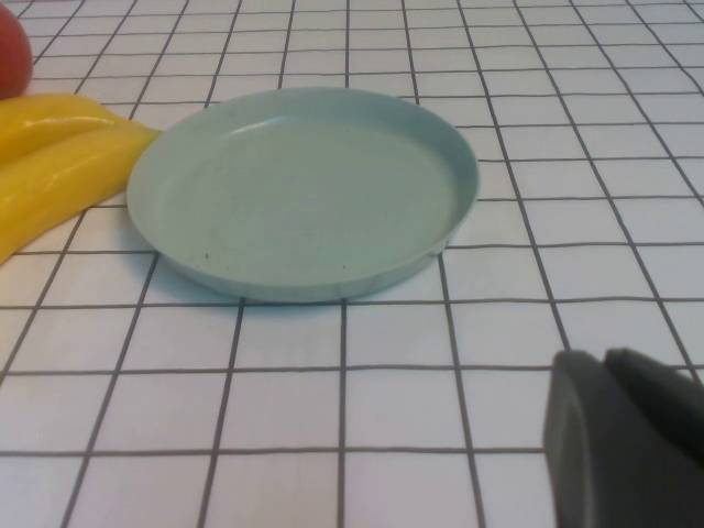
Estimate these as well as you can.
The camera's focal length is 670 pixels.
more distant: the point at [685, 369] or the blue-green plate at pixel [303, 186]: The blue-green plate at pixel [303, 186].
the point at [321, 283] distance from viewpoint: 12.3 in.
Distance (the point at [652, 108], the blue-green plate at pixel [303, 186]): 9.9 in.
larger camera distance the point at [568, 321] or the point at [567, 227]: The point at [567, 227].
